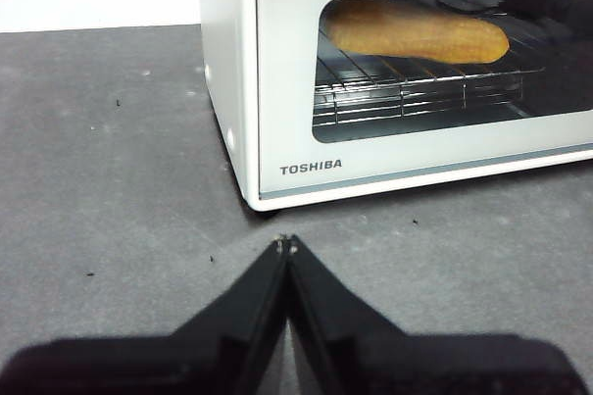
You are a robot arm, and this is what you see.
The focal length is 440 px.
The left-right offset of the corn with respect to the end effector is 9.6 cm to the right.
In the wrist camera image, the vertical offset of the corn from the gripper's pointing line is 4.3 cm up.
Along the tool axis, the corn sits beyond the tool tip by 17.2 cm.
